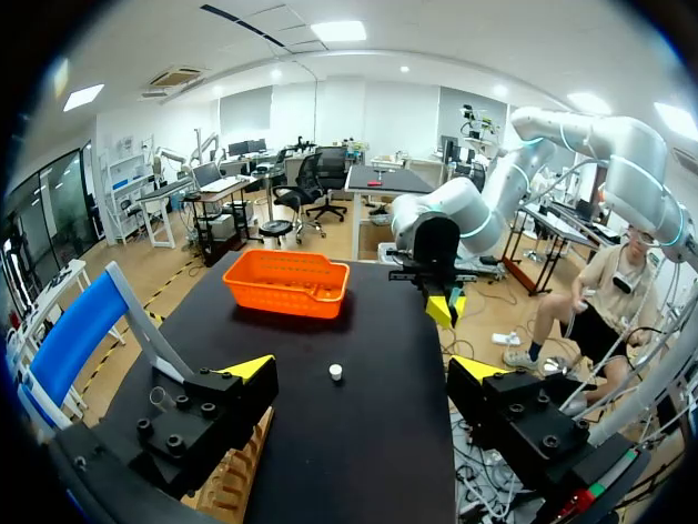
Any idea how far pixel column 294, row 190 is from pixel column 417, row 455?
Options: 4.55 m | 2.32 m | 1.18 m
2.32 m
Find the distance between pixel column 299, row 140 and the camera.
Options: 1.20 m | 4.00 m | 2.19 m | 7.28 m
4.00 m
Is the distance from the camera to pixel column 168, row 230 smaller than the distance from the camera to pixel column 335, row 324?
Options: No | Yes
No
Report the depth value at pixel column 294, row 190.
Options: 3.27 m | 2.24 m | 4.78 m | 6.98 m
2.24 m
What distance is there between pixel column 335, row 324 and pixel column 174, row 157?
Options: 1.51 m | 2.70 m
2.70 m
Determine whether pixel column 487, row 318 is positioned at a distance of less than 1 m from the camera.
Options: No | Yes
No
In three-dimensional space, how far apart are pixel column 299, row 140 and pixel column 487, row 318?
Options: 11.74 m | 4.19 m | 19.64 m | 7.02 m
4.19 m
